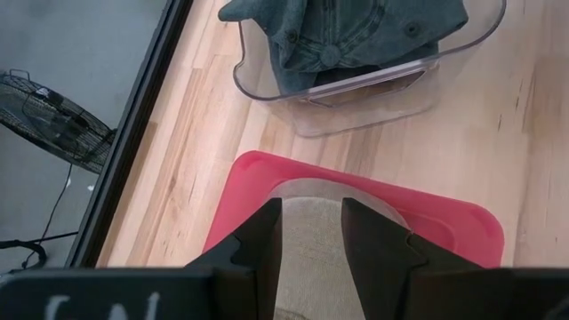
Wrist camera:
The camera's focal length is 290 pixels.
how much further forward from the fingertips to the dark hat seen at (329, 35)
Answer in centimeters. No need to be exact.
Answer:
Around 14 centimeters.
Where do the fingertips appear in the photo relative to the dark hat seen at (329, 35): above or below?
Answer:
Below.
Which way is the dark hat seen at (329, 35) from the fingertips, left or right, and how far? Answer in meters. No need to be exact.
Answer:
0.02 meters right.
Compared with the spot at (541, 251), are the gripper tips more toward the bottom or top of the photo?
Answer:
Top.
